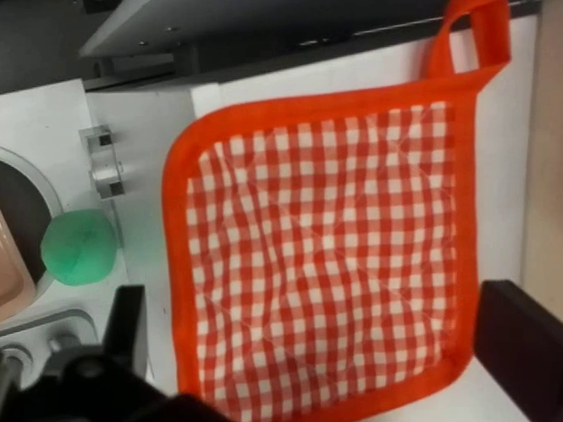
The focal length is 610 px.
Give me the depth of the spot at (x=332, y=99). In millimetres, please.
180
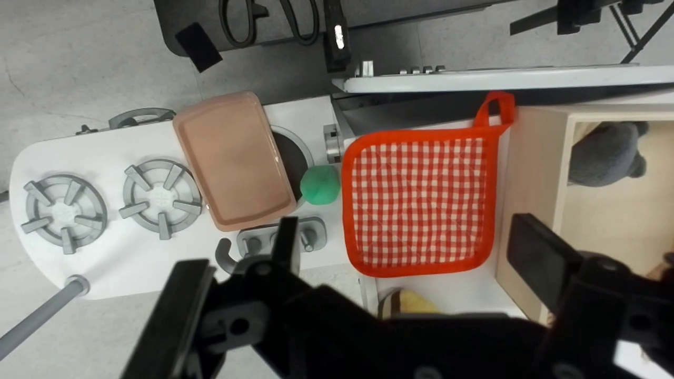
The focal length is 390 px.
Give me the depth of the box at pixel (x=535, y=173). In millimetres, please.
232
